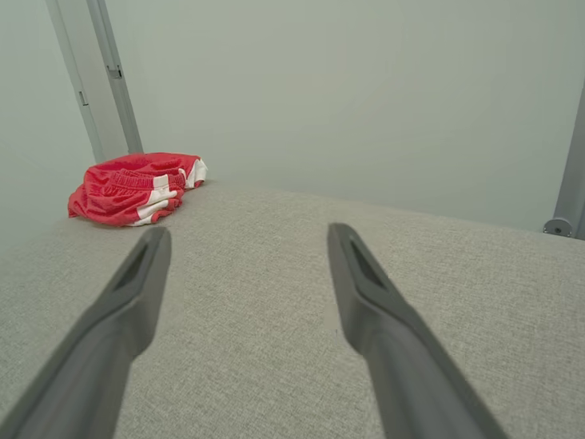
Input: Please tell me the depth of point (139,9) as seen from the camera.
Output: approx. 85.9 centimetres
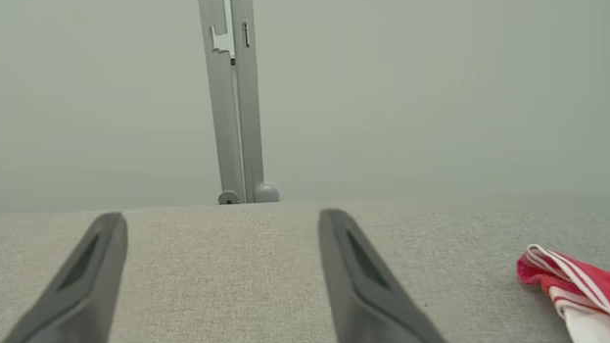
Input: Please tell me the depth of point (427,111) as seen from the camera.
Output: approx. 77.8 centimetres
